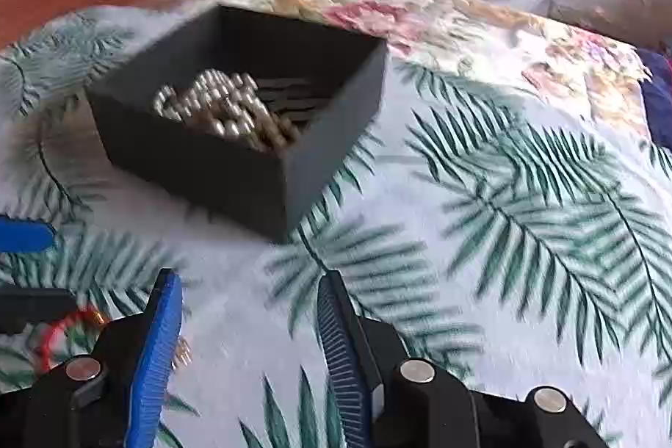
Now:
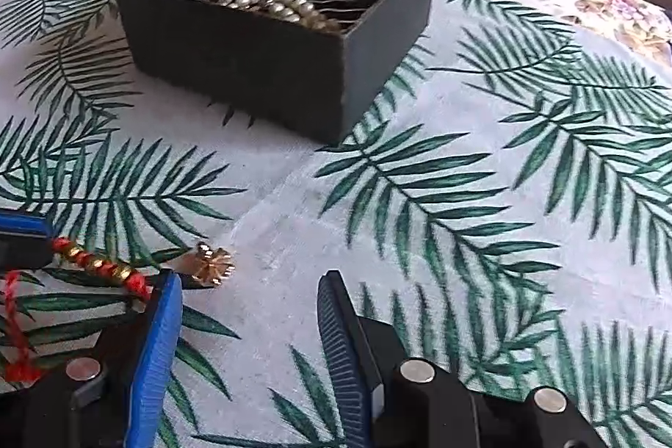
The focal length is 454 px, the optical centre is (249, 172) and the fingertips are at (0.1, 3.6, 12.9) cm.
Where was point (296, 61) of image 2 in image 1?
[246, 172]
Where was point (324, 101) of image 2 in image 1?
[271, 207]
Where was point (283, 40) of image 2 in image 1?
[234, 157]
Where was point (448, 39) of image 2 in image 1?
[398, 125]
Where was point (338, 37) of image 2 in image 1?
[281, 159]
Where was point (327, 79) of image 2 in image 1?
[272, 191]
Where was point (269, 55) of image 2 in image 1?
[222, 167]
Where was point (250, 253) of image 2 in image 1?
[206, 342]
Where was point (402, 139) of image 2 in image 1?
[345, 233]
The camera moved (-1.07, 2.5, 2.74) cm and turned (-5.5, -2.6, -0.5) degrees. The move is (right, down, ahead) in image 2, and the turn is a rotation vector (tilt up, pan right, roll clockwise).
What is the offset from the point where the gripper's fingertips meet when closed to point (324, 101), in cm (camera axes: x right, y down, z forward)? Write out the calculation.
Same point in image 1: (271, 207)
Lens distortion: small
With the camera's turn undone = (271, 207) rotated by (5.5, 2.6, 0.5) degrees = (292, 164)
Shift in y = 164 - 101 = 63 px
Pixels from centre = 164 - 172 = -8 px
Depth = (focal length · move down - pixels from centre · move ahead) / shift = (454 · 2.5 - (-8) · 2.74) / 63 = (1135 - (-21.92)) / 63 = 1156.92 / 63 = 18.4 cm
Right of the camera = (x - centre x) · depth / focal length = (324 - 249) · 18.4 / 454 = 3.0 cm
Down from the camera = (y - centre y) · depth / focal length = (101 - 172) · 18.4 / 454 = -2.9 cm
Offset = (right, down, depth) - fingertips = (3.0, -2.9, 18.4) - (0.1, 3.6, 12.9) = (2.9, -6.5, 5.5) cm
Between the fingers? no
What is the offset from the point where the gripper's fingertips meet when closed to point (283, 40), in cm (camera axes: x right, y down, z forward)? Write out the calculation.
Same point in image 1: (234, 157)
Lens distortion: too large to triangulate
Estimated depth ≈ 17.0 cm
Right of the camera ≈ 1.3 cm
Down from the camera ≈ -5.1 cm
Offset = (right, down, depth) - fingertips = (1.3, -5.1, 17.0) - (0.1, 3.6, 12.9) = (1.2, -8.7, 4.1) cm
Between the fingers? no
